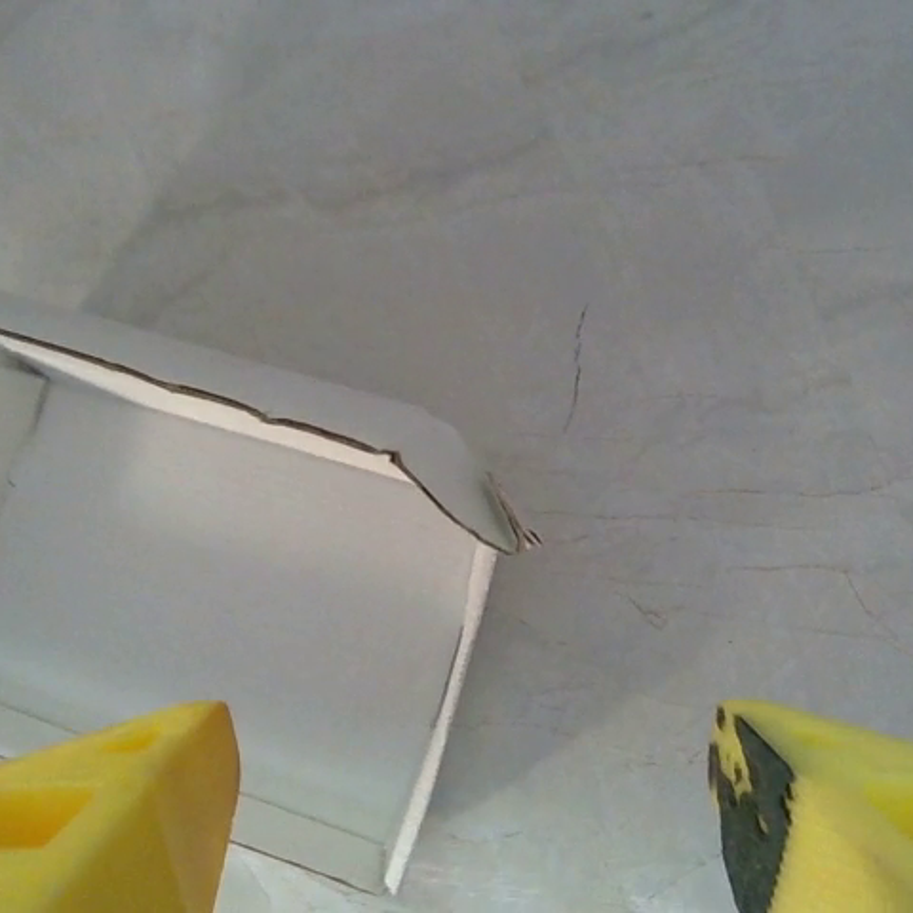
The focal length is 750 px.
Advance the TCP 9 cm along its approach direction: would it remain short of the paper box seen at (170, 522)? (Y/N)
Y.

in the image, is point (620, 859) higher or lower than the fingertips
Lower.

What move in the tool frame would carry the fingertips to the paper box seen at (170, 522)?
11.3 cm left, 7.5 cm down, 17.8 cm forward.

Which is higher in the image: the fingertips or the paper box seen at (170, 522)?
The paper box seen at (170, 522).

